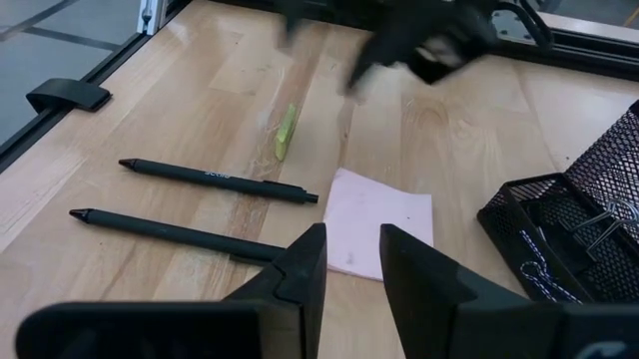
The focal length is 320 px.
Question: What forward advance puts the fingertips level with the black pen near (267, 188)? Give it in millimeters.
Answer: Approx. 116 mm

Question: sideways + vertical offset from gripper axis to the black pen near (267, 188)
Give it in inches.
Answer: Left: 1.9 in and down: 1.2 in

